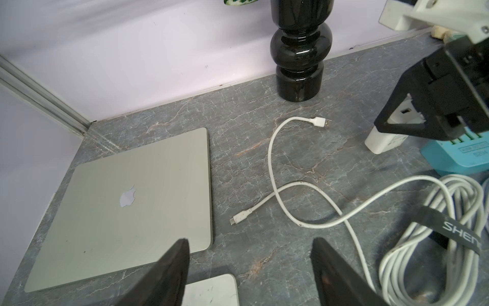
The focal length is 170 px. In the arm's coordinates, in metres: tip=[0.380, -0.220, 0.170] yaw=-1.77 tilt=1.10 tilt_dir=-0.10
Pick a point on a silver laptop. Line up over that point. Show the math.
Silver laptop: pixel (136, 203)
Spot straight below the gripper: (267, 267)
Gap right in the picture ≈ -0.220 m
Gap up in the picture ≈ 0.089 m
Picture right, in the arm's axes = (cos(yaw), sin(yaw)) = (cos(-1.77), sin(-1.77)) = (-0.198, -0.980)
Picture up, in the arm's axes = (-sin(yaw), cos(yaw)) = (0.980, -0.198)
Move = gap right · picture right + gap up · picture up = -0.220 · (-0.198, -0.980) + 0.089 · (0.980, -0.198) = (0.131, 0.198) m
Goal = tip + move = (0.380, -0.220) + (0.131, 0.198) = (0.511, -0.022) m
Distance to move = √(0.131² + 0.198²) = 0.237 m
Lined up before moving (within 0.02 m)? 0.237 ≥ 0.02, so no
